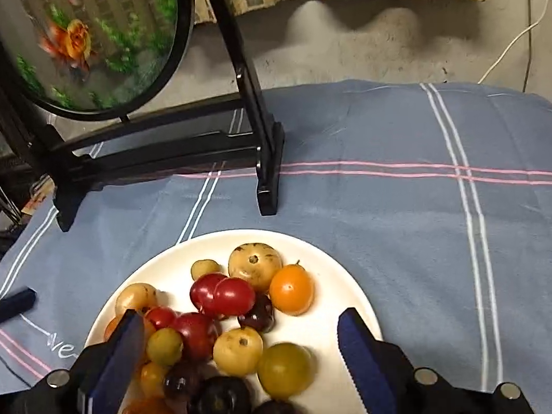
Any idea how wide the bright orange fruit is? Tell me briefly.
The bright orange fruit measures 3.9 cm across.
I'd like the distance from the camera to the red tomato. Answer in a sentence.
The distance from the camera to the red tomato is 24.3 cm.
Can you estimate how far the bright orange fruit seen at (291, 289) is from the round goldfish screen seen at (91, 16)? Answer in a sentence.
The round goldfish screen and the bright orange fruit are 35.0 cm apart.
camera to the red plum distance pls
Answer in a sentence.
The camera sees the red plum at a depth of 25.7 cm.
